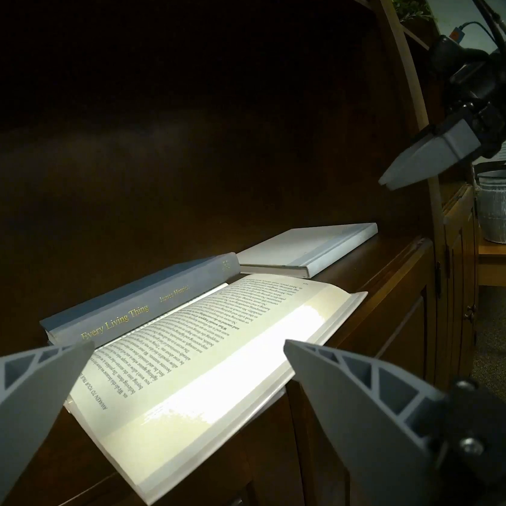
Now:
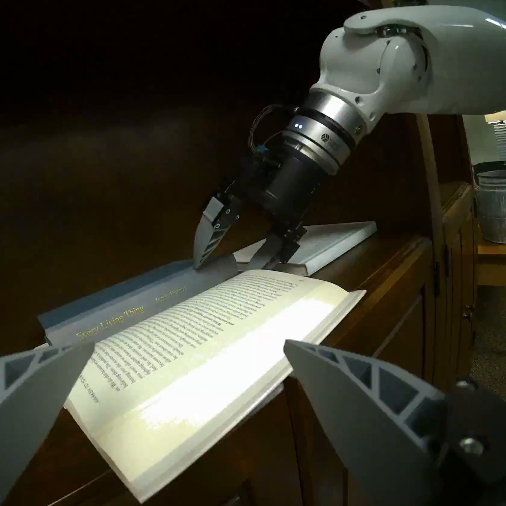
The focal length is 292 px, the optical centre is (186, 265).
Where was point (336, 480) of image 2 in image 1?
[338, 482]
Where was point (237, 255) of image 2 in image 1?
[239, 257]
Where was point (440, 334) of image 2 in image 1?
[441, 335]
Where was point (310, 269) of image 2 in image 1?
[311, 271]
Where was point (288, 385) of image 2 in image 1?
[290, 388]
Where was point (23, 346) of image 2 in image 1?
[25, 347]
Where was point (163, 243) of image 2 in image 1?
[165, 245]
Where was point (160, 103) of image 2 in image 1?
[161, 105]
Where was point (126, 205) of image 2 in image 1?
[127, 208]
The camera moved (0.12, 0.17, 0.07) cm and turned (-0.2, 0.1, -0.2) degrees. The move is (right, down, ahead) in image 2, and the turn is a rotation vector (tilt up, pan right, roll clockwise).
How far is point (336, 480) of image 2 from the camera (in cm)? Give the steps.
Same point in image 1: (338, 482)
Lens distortion: too large to triangulate
Depth by eye ≈ 29.8 cm
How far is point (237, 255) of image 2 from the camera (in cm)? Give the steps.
Same point in image 1: (239, 257)
Lens distortion: small
With the camera's turn undone = (239, 257) rotated by (0.2, -0.1, 0.2) degrees = (239, 256)
Parallax in x = 239 - 237 = 2 px, too small to triangulate
Depth by eye ≈ 54.7 cm
